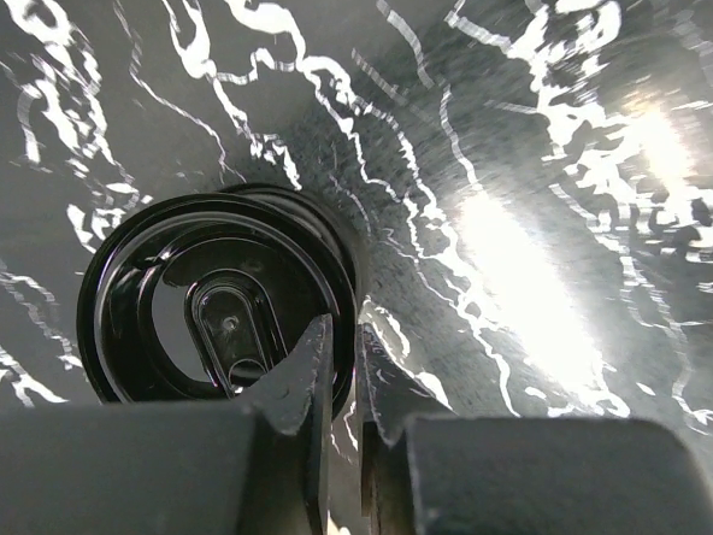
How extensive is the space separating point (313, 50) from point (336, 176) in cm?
7.0

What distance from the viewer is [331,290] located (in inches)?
5.64

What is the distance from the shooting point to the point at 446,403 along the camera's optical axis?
82 mm

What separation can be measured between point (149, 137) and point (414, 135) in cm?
15.2

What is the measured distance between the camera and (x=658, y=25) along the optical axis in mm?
254

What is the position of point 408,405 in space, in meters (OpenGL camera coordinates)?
(0.009, -0.025, -0.084)

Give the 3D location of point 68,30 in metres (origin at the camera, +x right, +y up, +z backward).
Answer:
(-0.160, 0.131, -0.257)

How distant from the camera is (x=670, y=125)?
0.867ft

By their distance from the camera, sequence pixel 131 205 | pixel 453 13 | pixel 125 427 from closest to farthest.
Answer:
pixel 125 427 < pixel 453 13 < pixel 131 205

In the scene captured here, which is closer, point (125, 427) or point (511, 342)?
point (125, 427)

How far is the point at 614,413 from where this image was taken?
297 millimetres

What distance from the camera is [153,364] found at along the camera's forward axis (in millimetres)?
157

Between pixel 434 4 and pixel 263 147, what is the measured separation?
0.399 ft

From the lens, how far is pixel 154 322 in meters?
0.160

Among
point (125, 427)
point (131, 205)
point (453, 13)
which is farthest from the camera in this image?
point (131, 205)

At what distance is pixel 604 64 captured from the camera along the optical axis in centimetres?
25.8

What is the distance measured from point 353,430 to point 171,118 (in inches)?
8.60

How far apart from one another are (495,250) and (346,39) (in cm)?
14.6

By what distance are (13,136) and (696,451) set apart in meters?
0.336

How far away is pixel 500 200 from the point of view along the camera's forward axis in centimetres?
27.3

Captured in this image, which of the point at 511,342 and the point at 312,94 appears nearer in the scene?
the point at 312,94

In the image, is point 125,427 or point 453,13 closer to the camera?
point 125,427

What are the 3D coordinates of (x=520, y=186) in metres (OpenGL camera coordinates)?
(0.095, 0.047, -0.271)
